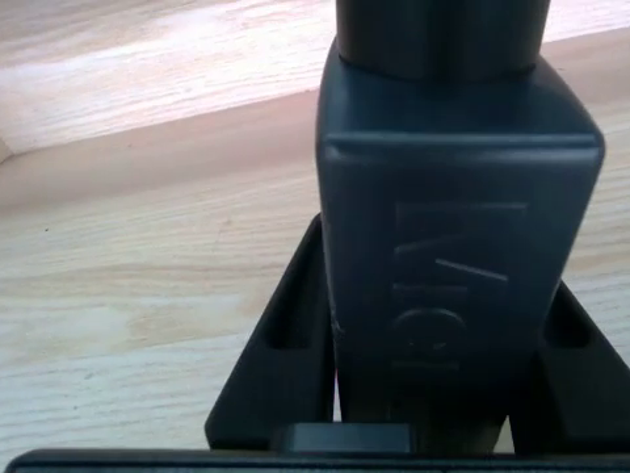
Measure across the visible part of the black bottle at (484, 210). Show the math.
True size ≈ 3.4 cm
Endpoints: (322, 210), (584, 210)
Apparent size = 584 - 322 = 262 px
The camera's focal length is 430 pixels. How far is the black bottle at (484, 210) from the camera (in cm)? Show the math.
Depth = focal length × true size / apparent size = 430 × 3.4 / 262 = 5.6 cm
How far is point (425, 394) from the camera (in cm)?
8.2
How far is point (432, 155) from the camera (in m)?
0.05
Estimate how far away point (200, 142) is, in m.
0.37
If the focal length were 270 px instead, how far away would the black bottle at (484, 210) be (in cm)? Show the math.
Depth = focal length × true size / apparent size = 270 × 3.4 / 262 = 3.5 cm
